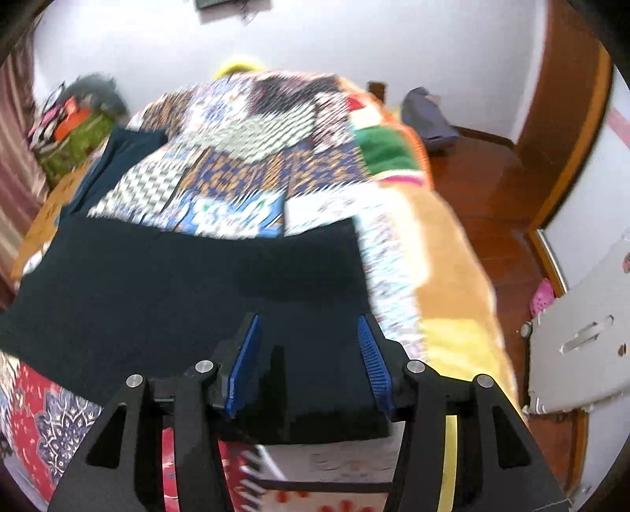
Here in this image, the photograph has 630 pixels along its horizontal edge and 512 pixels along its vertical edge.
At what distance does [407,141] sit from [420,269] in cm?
24.7

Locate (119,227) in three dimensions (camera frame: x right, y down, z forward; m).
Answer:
(-0.222, -0.040, 0.221)

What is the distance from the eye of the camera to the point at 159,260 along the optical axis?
200 mm

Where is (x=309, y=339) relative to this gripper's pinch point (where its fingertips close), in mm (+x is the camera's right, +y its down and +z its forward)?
(0, 13, 20)

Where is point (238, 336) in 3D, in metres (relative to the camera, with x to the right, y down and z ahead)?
(-0.029, 0.031, 0.095)

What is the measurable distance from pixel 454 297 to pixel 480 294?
0.04 metres

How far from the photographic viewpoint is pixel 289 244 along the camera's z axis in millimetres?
207

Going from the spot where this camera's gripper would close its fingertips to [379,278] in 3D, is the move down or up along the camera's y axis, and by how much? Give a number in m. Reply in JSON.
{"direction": "up", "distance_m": 0.024}

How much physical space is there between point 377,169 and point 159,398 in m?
0.33

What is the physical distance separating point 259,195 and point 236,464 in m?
0.28

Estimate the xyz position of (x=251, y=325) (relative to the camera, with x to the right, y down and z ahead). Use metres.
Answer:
(-0.025, 0.029, 0.103)

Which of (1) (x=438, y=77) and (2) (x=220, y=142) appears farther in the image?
(1) (x=438, y=77)

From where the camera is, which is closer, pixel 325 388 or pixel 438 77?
pixel 325 388

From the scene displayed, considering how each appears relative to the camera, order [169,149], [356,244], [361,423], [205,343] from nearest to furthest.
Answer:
1. [361,423]
2. [205,343]
3. [356,244]
4. [169,149]

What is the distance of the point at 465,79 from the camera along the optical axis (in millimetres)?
1047

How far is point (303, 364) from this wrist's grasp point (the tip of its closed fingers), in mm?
27

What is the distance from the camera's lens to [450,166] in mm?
1194

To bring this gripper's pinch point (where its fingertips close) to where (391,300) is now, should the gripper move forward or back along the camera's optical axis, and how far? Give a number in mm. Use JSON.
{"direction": "forward", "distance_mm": 34}

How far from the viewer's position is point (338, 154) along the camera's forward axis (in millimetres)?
334

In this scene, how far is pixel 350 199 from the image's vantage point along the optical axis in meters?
0.23

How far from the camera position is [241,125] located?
46.2 centimetres

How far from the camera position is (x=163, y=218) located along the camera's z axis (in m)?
0.28

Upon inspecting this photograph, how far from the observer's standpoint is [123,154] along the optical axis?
43.6cm

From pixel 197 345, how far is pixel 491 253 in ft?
3.77

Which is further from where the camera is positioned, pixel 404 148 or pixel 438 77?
pixel 438 77

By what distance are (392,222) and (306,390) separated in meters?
0.15

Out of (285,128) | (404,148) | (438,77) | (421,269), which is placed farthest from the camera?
(438,77)
